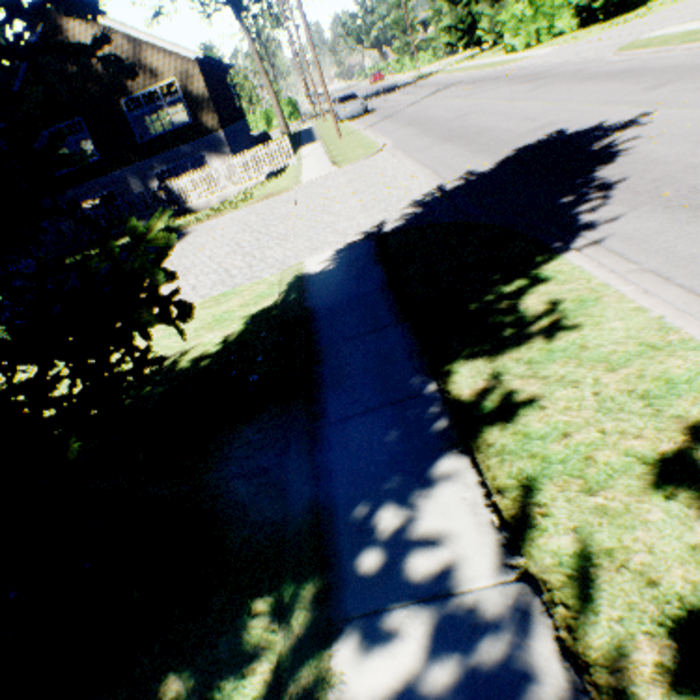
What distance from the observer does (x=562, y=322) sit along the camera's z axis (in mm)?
5838

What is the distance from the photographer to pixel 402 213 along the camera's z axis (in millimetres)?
11955

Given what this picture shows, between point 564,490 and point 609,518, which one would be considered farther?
point 564,490

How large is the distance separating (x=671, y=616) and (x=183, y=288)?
1119cm

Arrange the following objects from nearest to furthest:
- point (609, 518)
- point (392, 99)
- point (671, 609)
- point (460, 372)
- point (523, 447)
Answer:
point (671, 609) < point (609, 518) < point (523, 447) < point (460, 372) < point (392, 99)

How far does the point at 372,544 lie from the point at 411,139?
64.9ft

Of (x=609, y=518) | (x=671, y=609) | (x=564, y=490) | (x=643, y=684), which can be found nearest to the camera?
(x=643, y=684)

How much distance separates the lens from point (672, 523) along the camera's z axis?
3.42 meters

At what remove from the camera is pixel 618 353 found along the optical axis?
16.6ft

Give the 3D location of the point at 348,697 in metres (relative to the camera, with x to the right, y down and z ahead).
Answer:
(-0.02, 1.74, 3.00)

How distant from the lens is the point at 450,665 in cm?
301

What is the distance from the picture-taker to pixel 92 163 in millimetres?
28522

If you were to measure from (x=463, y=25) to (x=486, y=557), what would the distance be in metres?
65.2

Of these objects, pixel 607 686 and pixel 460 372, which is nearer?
pixel 607 686

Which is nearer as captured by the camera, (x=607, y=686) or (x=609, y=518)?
(x=607, y=686)

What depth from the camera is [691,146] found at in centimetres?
985

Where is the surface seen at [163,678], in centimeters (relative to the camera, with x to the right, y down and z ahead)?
(-115, 200, 354)

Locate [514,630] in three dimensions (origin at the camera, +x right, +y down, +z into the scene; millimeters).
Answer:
(813, 1410, 3098)

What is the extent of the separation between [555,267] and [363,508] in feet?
13.5

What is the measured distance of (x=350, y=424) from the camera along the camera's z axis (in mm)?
5333

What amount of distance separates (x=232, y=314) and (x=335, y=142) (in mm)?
21534

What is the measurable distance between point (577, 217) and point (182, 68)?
24.4 metres

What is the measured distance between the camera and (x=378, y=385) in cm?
583
